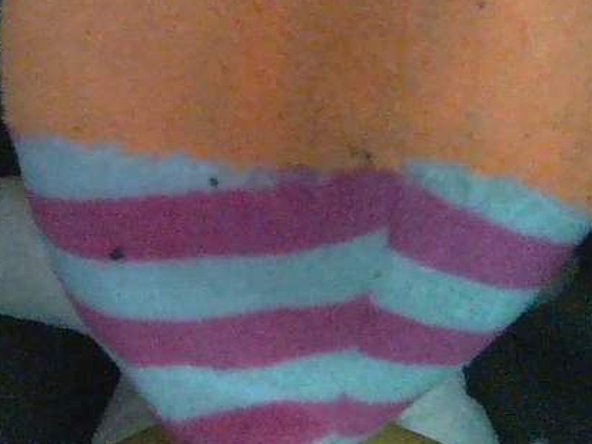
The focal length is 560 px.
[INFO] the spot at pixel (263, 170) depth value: 0.05 m
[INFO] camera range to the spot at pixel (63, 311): 0.07 m
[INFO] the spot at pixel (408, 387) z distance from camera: 0.06 m
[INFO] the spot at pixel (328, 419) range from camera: 0.06 m
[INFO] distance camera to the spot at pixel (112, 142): 0.05 m
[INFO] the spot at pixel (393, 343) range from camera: 0.06 m
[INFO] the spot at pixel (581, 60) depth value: 0.05 m
